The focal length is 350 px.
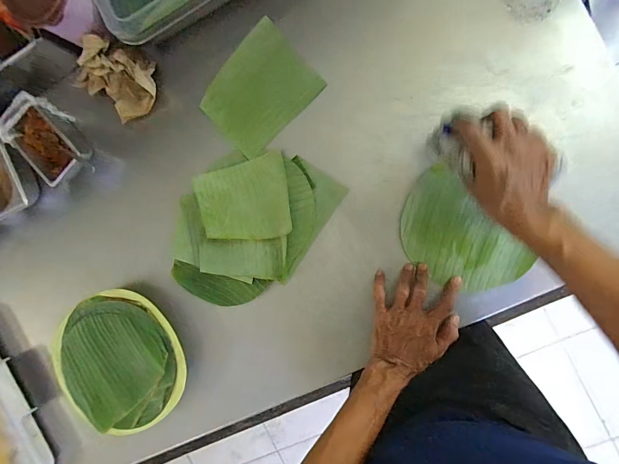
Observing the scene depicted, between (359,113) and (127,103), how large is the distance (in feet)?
1.25

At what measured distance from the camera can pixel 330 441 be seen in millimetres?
415

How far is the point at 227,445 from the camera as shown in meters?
1.61

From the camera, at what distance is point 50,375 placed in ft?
2.23

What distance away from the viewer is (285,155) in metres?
0.53

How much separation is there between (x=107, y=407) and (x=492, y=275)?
2.194 feet

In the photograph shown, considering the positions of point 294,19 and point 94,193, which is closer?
point 294,19

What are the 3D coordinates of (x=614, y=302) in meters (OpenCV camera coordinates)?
(0.277, 0.064, 0.316)

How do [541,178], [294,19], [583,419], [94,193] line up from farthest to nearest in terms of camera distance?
[583,419] → [94,193] → [294,19] → [541,178]

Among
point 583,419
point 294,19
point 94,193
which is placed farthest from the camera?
point 583,419

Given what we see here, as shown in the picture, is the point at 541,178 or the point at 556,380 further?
the point at 556,380

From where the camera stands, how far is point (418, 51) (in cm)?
51.1

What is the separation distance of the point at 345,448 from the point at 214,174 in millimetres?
418

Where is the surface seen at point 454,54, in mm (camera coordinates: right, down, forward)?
(210, -256, 503)

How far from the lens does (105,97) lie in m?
0.59

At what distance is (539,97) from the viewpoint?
47.8 centimetres

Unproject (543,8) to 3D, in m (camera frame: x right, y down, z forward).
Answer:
(0.315, -0.300, 0.469)

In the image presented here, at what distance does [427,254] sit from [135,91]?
0.54 m

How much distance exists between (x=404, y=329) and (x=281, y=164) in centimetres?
30.1

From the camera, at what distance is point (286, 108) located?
0.54m

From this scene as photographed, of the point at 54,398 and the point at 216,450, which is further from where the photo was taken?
the point at 216,450

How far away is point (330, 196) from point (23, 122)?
0.51m

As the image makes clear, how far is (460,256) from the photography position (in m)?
0.51
